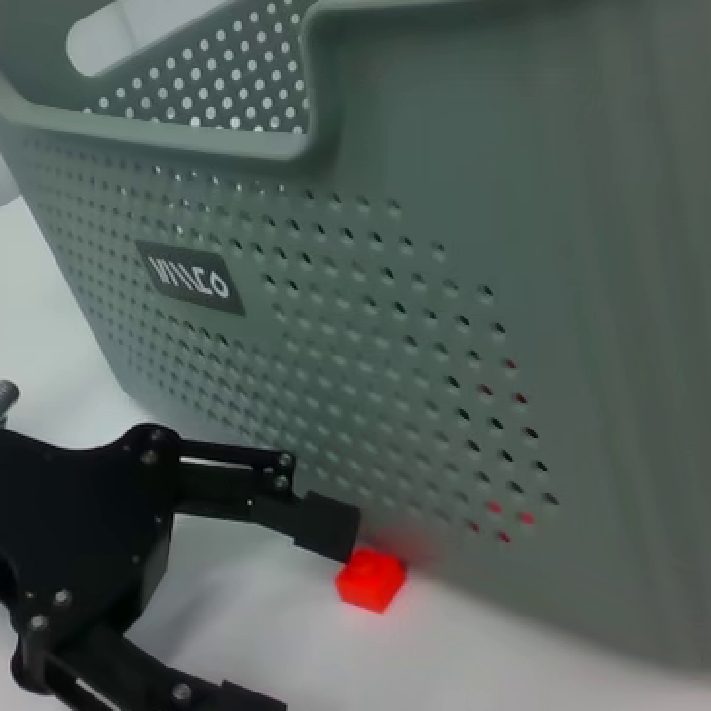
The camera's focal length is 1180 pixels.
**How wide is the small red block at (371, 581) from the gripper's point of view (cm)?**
1.9 cm.

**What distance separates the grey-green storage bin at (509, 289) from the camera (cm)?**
26.2 cm.

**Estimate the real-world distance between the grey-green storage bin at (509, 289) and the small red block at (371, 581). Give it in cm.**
14.7 cm.

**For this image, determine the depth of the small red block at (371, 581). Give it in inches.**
14.7 in.

